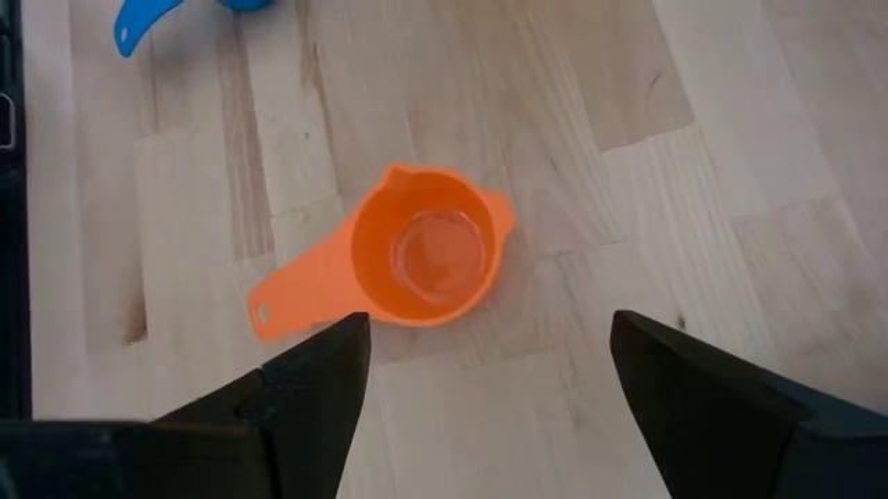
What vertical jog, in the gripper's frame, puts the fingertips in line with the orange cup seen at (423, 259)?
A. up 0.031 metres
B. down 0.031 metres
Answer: B
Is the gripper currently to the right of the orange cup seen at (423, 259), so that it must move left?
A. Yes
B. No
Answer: A
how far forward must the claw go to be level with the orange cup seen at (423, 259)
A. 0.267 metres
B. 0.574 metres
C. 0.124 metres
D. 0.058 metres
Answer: C
